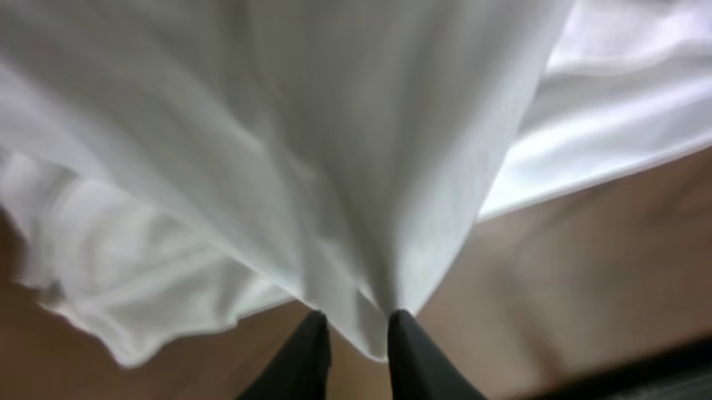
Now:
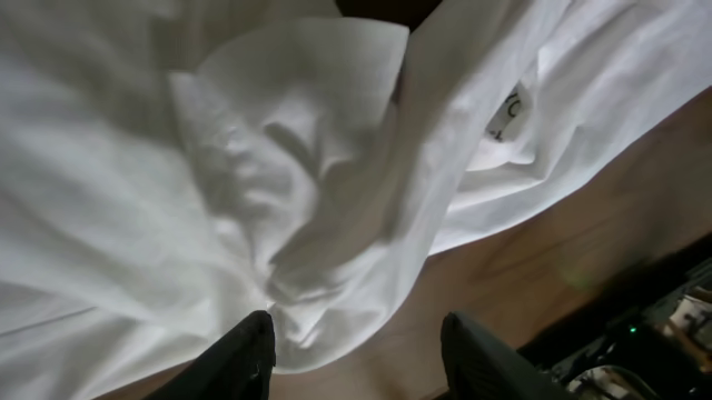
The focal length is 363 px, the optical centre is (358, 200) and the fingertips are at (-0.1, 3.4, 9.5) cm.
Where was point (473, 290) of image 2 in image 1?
[650, 234]
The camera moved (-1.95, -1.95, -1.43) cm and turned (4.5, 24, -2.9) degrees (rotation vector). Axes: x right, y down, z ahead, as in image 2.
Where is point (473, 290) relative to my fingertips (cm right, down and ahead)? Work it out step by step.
In image 1: (650, 234)
Lens distortion: small, but there's too little parallax to triangulate reliably
Depth by eye ≈ 28.1 cm
Right of the camera = (x - centre x) * depth / focal length = (473 - 358) * 28.1 / 363 = 8.9 cm
Down from the camera = (y - centre y) * depth / focal length = (290 - 200) * 28.1 / 363 = 7.0 cm
From the fingertips = (right, down, depth) - fingertips = (8.9, 7.0, 28.1) - (-0.1, 3.4, 9.5) = (9.0, 3.6, 18.6) cm
Is that point where the fingertips would close? no
